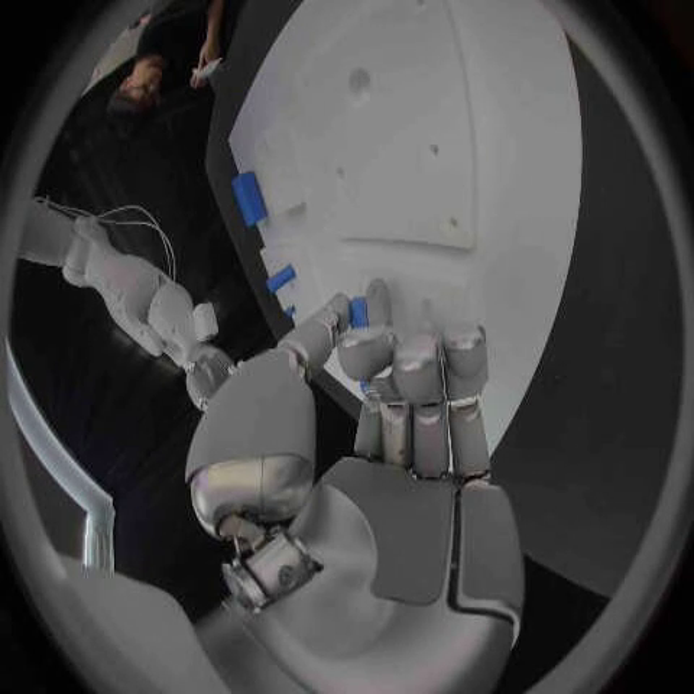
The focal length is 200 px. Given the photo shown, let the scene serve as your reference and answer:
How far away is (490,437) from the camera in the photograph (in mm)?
146

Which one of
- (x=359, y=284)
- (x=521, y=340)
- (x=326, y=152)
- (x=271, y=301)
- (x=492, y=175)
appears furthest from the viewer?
(x=271, y=301)

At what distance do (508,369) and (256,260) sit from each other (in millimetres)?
479

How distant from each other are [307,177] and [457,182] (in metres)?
0.133

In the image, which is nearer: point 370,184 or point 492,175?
point 492,175

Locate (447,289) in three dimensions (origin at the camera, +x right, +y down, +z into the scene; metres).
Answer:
(0.058, -0.028, 0.108)

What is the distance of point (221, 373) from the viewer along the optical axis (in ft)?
1.041

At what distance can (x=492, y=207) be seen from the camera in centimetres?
7.2

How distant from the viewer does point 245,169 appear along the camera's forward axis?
0.226m

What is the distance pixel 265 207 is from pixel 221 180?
27.3 centimetres

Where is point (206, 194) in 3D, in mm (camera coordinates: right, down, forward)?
(-449, -381, 441)

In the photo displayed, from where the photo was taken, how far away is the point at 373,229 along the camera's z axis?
12.6cm

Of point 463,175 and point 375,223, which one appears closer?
point 463,175

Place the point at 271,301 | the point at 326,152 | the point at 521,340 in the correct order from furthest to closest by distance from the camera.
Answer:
the point at 271,301
the point at 326,152
the point at 521,340

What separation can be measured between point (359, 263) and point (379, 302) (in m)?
0.039

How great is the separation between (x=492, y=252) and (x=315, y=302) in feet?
0.681

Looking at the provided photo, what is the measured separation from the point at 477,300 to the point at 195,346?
414mm

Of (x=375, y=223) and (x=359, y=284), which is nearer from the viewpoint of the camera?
(x=375, y=223)

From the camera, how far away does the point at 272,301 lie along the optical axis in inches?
18.31

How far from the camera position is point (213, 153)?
311 millimetres

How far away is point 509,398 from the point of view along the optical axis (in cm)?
11.5

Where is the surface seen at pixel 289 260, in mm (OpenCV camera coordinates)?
(-79, -90, 241)

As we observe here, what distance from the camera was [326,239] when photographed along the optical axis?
17.9cm
